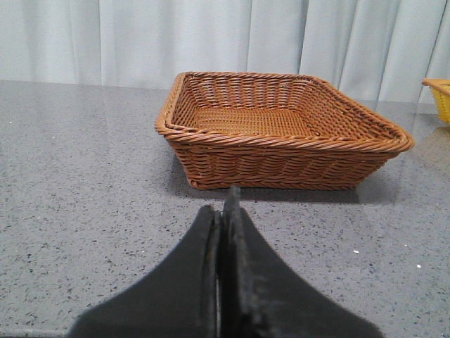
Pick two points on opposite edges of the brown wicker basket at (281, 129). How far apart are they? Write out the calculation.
True size ≈ 23.8 cm
Opposite edges: (157, 130), (406, 130)
Size in the image = 406 - 157 = 249 px
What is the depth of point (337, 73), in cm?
76.9
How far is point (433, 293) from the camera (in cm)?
22.9
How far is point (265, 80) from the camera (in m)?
0.600
